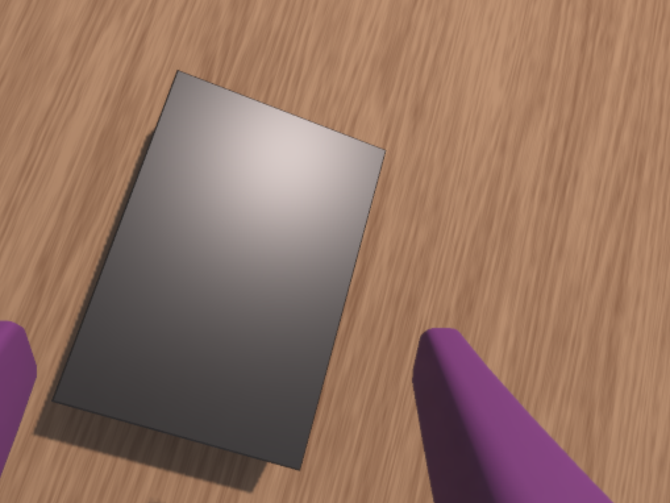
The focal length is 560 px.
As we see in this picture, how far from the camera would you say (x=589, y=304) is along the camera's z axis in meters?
0.324

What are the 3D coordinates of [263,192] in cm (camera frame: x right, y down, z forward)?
(-2.9, -2.4, 22.7)

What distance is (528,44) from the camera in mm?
338

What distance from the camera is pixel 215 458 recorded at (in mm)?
250

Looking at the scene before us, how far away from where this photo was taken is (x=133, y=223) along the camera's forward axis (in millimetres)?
209

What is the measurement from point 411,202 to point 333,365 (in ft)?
0.307

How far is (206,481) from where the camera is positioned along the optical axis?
24.7cm

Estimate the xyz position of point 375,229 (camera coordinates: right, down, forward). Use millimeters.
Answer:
(20, -11, 290)

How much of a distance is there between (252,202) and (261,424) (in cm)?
8.6

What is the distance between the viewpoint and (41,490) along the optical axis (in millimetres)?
226

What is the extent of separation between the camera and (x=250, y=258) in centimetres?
22.1

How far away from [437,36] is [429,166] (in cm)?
7.7

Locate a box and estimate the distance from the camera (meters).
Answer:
(225, 277), 0.217 meters

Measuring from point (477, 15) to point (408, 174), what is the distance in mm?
109

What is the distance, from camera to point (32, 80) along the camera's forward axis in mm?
246
